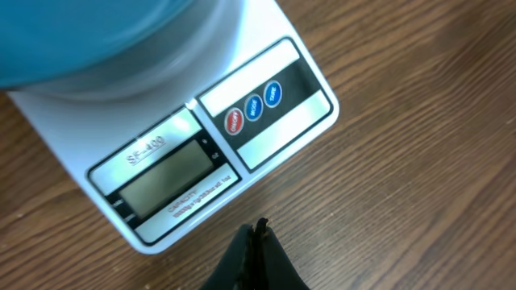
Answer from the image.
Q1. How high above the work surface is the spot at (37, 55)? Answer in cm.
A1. ~4.2 centimeters

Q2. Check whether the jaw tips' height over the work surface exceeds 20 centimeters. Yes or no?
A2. no

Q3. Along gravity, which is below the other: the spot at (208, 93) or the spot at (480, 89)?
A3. the spot at (480, 89)

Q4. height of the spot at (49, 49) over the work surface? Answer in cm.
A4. ~4.0 centimeters

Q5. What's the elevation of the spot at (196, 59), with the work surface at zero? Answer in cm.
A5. ~2.4 centimeters

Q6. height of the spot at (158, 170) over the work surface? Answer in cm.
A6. ~2.0 centimeters

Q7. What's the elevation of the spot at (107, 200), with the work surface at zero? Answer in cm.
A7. ~2.0 centimeters

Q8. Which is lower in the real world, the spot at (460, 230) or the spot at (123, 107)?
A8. the spot at (460, 230)

